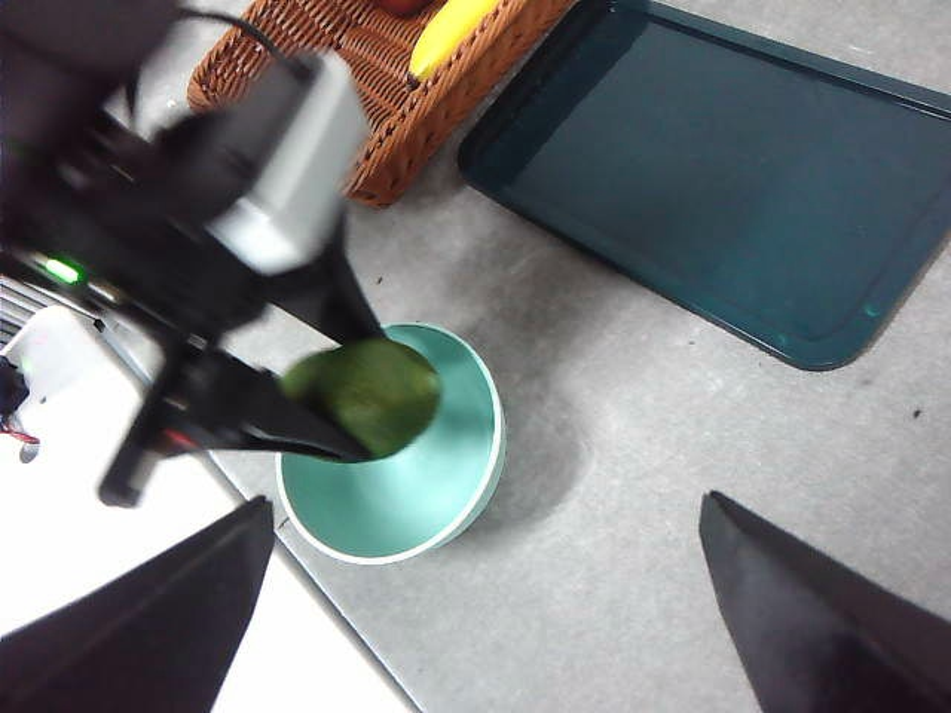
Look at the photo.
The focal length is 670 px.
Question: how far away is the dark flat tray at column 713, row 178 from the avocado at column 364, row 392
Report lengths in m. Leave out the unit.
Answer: 0.234

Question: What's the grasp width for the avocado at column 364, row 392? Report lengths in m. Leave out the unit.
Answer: 0.056

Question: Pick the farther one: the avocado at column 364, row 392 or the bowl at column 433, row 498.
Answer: bowl

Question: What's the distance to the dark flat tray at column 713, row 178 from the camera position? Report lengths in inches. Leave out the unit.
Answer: 14.8

